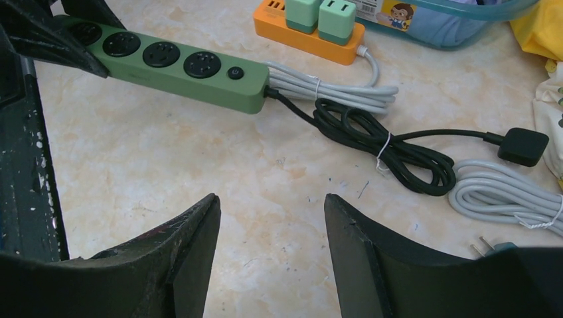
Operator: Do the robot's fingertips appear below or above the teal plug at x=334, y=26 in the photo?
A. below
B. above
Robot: A. below
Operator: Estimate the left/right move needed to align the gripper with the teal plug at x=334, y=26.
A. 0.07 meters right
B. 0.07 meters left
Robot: A. 0.07 meters right
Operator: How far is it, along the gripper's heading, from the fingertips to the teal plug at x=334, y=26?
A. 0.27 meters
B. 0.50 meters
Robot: A. 0.27 meters
